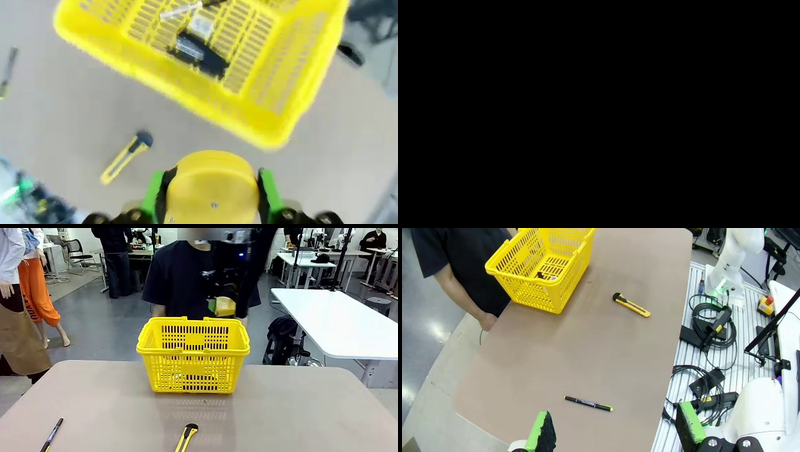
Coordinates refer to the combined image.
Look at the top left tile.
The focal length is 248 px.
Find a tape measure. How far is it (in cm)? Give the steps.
Position in the image: (213, 191)
Endpoints: (167, 189), (258, 196)
Size in the image = √((258 - 167)² + (196 - 189)²) = 91 px
Real size ≈ 4.8 cm
Distance from the camera = focal length × real size / size in the image = 248 × 4.8 / 91 = 13.1 cm
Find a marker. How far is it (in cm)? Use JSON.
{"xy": [194, 6], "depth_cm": 44.6}
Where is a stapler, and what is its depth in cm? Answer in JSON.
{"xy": [199, 54], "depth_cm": 45.4}
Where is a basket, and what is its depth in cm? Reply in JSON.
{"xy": [278, 121], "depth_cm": 31.9}
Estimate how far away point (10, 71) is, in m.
0.45
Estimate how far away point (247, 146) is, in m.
0.50
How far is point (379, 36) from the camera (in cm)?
141.4
